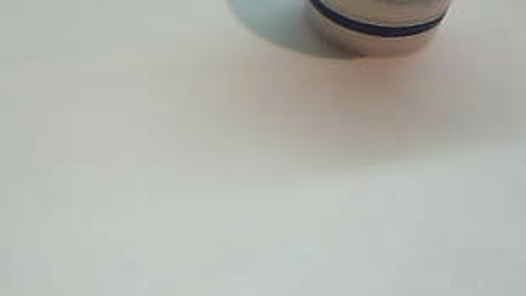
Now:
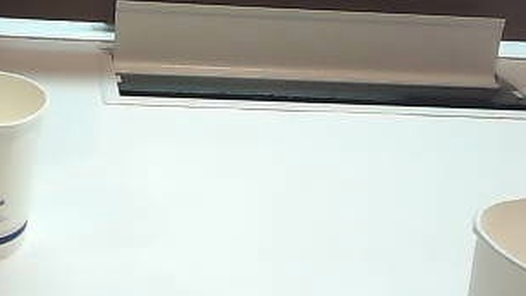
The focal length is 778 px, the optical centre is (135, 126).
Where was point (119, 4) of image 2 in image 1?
out of view
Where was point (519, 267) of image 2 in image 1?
out of view
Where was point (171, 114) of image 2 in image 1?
out of view
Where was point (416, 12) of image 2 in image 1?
out of view
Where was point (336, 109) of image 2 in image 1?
out of view
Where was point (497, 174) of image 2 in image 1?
out of view
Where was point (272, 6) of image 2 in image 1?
out of view
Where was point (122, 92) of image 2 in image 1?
out of view
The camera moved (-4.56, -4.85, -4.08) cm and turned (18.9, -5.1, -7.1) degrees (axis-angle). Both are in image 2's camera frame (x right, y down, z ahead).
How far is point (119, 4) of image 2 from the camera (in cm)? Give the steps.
Same point in image 1: out of view, so can't triangulate
Estimated depth ≈ 69.7 cm
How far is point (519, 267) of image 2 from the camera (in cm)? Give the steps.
Same point in image 1: out of view, so can't triangulate
Estimated depth ≈ 29.7 cm
